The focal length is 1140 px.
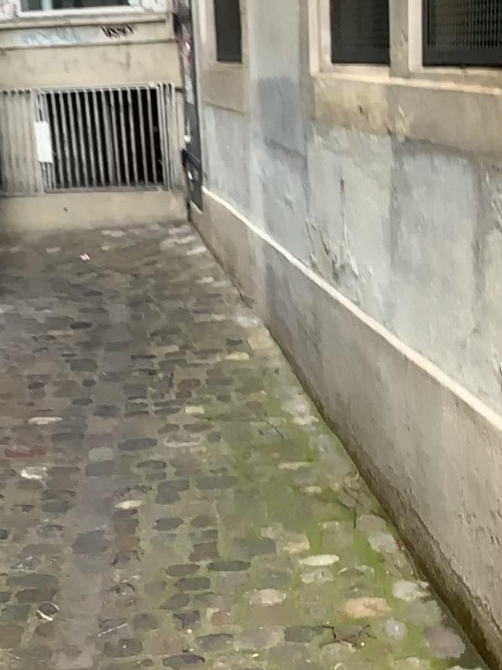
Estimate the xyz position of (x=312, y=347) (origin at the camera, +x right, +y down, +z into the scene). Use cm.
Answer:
(20, 4, 362)

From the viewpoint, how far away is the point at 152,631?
2494 mm

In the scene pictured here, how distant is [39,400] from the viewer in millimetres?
3821

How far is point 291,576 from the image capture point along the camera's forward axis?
2672 millimetres

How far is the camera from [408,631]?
8.04ft

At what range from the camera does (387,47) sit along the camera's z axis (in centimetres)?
271

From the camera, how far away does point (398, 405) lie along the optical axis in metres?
2.77

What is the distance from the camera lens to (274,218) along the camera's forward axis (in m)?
4.00

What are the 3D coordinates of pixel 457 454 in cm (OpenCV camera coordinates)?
(43, 25, 240)

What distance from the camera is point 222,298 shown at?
4827mm

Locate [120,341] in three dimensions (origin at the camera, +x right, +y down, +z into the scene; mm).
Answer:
(-501, 27, 4366)

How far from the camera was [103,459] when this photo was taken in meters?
3.35
